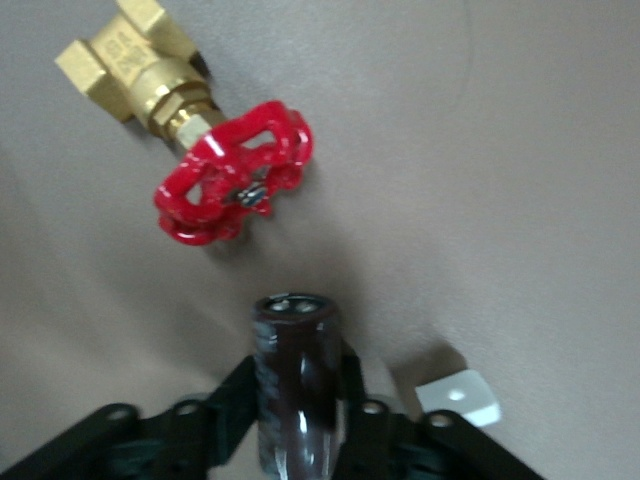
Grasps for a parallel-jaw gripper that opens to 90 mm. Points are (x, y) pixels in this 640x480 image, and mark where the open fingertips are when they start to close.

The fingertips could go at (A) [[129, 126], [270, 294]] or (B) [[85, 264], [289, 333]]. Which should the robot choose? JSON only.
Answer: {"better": "A", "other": "misses"}

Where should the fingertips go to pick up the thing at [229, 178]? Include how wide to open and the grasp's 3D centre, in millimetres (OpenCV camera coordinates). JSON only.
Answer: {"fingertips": [[191, 125], [293, 227]], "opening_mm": 44, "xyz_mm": [-25, -21, 122]}

